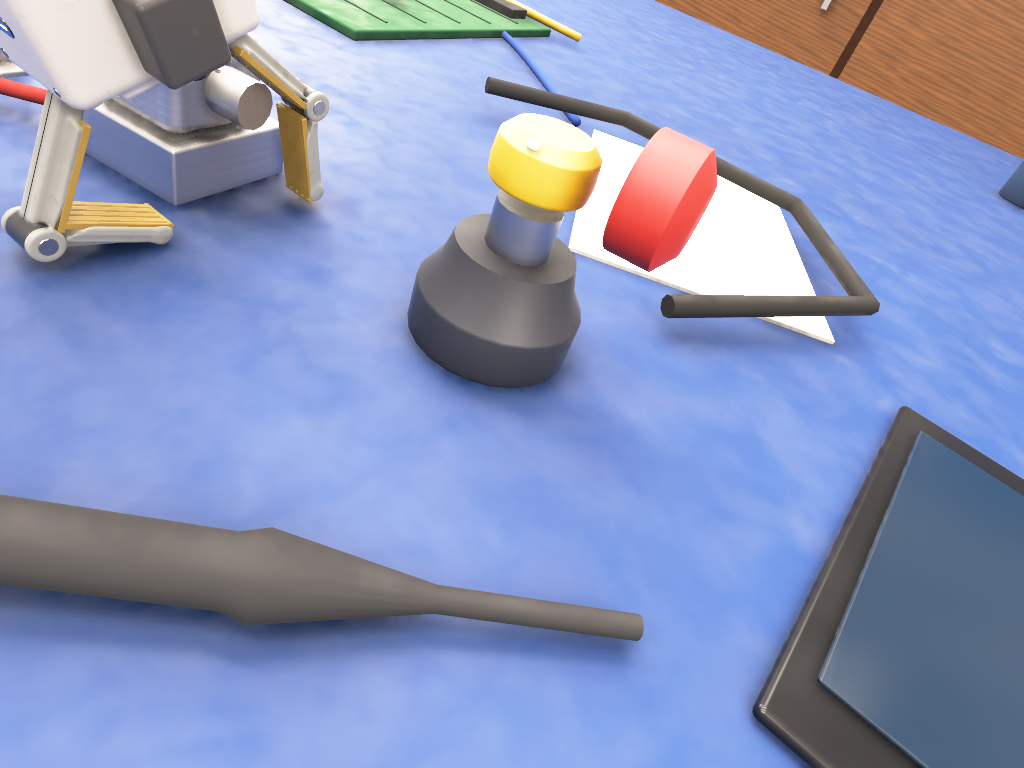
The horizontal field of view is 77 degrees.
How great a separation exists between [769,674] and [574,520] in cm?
9.9

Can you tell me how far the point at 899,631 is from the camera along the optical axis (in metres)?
0.287

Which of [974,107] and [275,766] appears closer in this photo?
[275,766]

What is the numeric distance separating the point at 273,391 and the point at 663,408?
0.214 meters

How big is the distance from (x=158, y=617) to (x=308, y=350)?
0.488 ft

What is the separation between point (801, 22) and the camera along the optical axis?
6.961ft

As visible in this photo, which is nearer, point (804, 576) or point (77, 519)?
point (77, 519)

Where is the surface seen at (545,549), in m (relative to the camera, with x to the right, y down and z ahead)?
(0.014, 0.071, 0.278)

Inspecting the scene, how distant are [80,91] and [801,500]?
1.282 ft

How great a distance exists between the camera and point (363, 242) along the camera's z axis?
1.367 feet

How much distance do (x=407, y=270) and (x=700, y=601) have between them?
0.256 metres

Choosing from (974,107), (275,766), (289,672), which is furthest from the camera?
(974,107)

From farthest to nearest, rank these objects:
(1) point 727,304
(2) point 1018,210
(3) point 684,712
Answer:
(2) point 1018,210
(1) point 727,304
(3) point 684,712

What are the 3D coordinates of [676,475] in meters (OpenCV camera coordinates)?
(0.086, 0.048, 0.338)

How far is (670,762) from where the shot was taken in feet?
0.739

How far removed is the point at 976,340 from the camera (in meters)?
0.599

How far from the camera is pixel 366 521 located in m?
0.262

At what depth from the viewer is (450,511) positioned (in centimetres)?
27.8

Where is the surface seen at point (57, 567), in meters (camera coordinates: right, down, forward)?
(-0.134, 0.054, 0.191)

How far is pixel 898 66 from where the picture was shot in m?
2.063

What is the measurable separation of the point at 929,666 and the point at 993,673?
3.5 cm

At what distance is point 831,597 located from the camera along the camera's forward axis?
11.59 inches

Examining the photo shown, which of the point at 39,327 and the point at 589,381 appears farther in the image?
the point at 589,381
